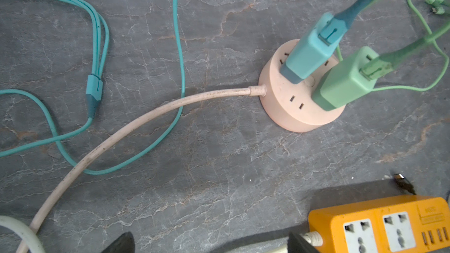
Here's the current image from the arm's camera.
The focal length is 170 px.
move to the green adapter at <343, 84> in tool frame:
Right: 0.123 m, up: 0.066 m and forward: 0.095 m
